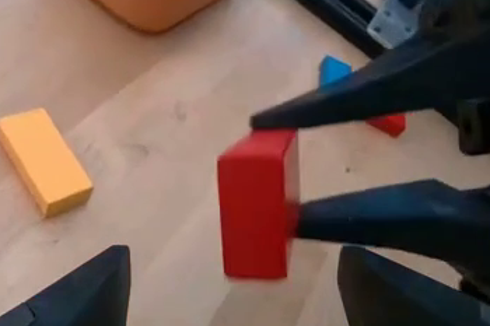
Toward which side of the picture must the orange block located at 42,160 be pushed to come into line with the gripper?
Right
fingertips short of the orange block located at 42,160 after moving the gripper 0.2 m forward?
No
